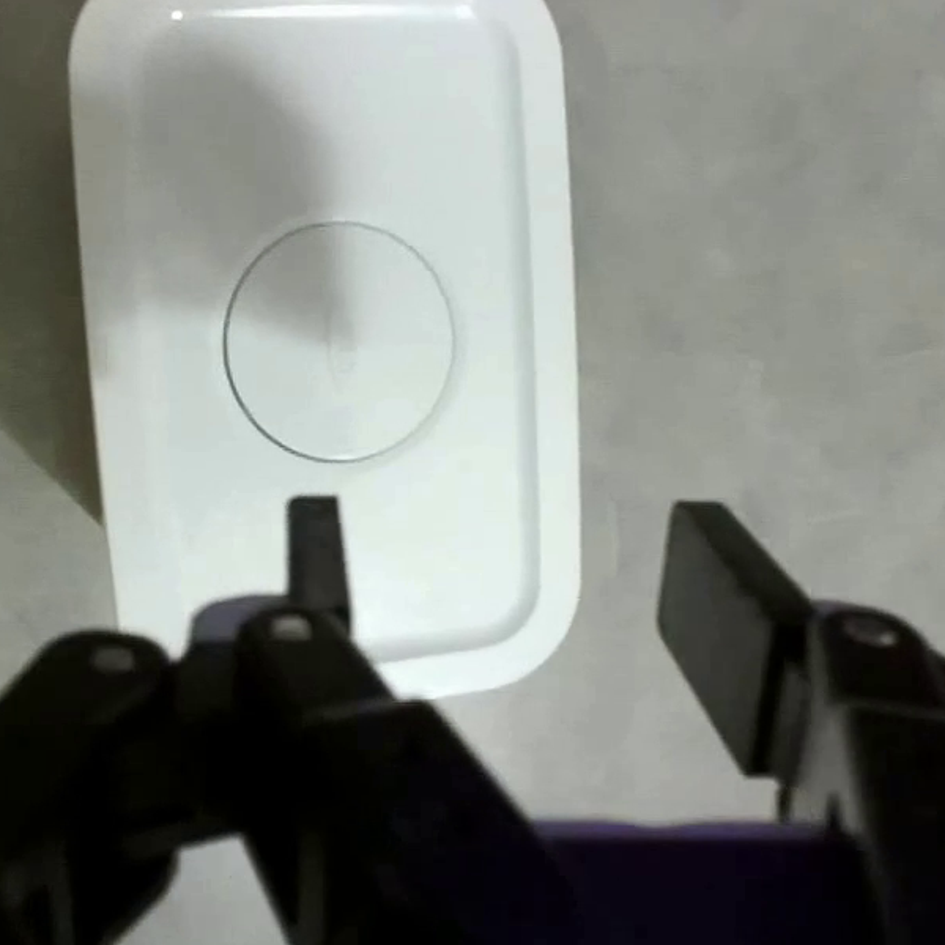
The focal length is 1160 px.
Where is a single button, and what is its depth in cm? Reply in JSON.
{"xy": [340, 344], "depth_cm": 24.1}
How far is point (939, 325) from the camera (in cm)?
46.6
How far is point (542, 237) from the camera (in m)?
0.246
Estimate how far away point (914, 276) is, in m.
0.461
